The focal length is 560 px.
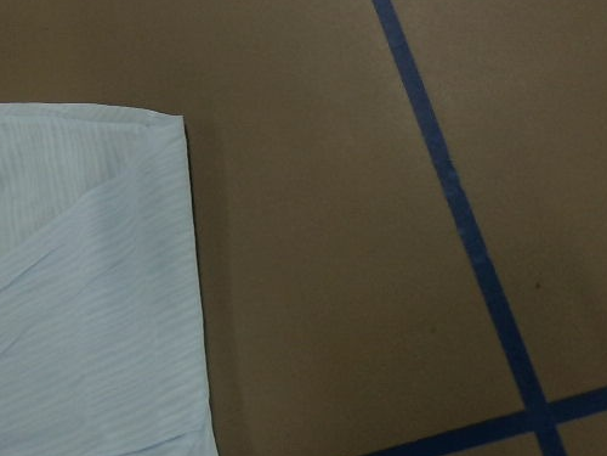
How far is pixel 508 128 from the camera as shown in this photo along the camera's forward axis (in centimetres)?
29.6

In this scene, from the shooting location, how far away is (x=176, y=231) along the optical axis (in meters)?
0.31

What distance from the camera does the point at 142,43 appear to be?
1.180 ft

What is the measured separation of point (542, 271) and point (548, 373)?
48 mm

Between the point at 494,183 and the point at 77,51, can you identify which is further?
the point at 77,51

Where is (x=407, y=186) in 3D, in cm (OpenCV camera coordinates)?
(5.6, -2.2, 30.2)

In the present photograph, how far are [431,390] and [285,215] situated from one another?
0.12m

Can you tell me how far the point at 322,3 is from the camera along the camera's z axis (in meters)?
0.34

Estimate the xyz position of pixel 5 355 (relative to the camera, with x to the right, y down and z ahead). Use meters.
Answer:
(-0.178, 0.076, 0.334)

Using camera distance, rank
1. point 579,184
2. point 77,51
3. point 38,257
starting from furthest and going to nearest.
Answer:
point 77,51 → point 38,257 → point 579,184

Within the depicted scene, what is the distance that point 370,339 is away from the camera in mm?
291

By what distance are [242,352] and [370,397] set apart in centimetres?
7.2

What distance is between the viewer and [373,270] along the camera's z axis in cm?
29.8

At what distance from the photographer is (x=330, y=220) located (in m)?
0.31

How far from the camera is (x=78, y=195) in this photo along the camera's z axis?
347 millimetres

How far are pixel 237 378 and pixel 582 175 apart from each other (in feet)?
0.68

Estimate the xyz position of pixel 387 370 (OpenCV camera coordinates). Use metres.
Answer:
(0.043, 0.072, 0.286)

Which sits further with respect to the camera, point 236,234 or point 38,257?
point 38,257

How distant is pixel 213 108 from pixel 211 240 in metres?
0.08

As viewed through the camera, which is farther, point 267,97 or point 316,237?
point 267,97

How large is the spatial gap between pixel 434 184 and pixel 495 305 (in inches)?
2.73

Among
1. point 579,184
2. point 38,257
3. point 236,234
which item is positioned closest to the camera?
point 579,184

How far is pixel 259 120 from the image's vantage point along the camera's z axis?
330 mm
